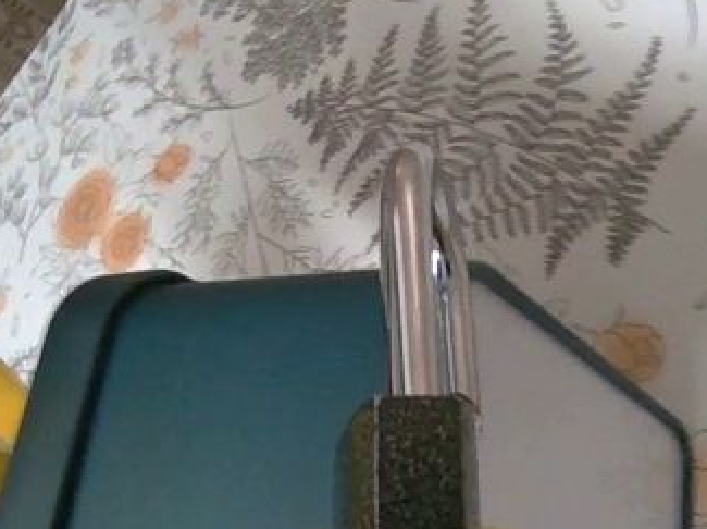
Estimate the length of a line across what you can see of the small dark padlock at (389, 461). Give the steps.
Actual span ≈ 1.3 cm
Edges: (338, 461), (475, 461)
Span in pixels = 475 − 338 = 137 px
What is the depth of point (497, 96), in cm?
27.8
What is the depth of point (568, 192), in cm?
24.9
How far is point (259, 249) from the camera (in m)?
0.314
